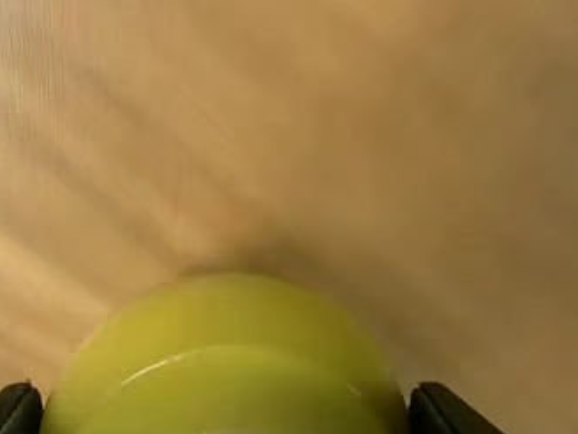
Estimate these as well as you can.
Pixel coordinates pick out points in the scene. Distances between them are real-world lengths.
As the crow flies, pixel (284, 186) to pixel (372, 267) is 2.1 cm.
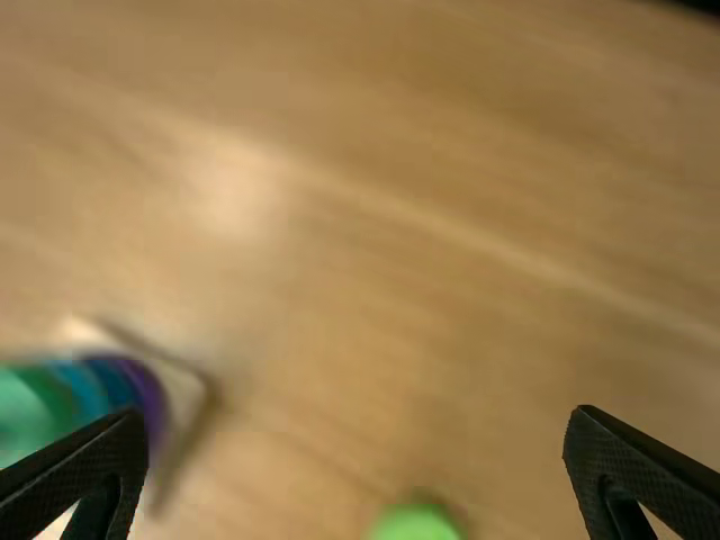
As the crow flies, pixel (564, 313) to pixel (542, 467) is 9.3 cm.
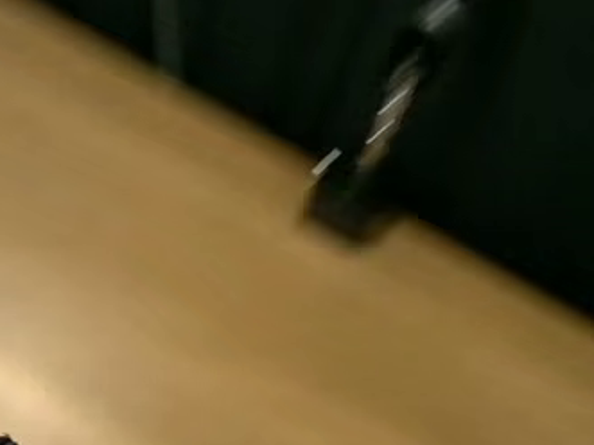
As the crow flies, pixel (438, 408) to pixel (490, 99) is 24.3 cm.
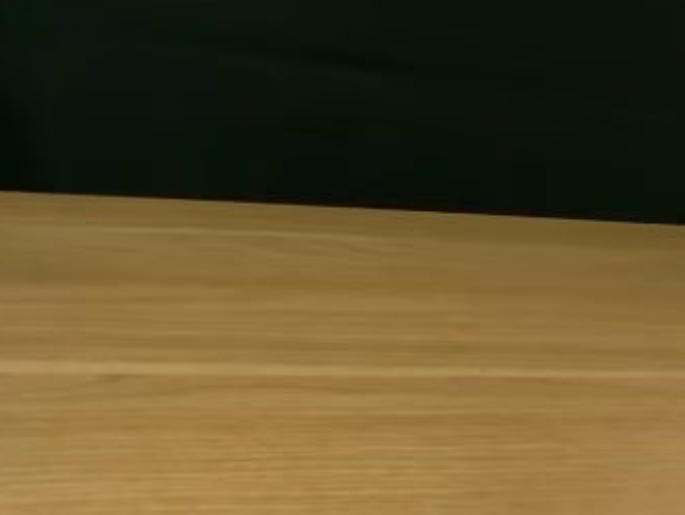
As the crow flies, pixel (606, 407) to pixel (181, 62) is 44.0 cm.
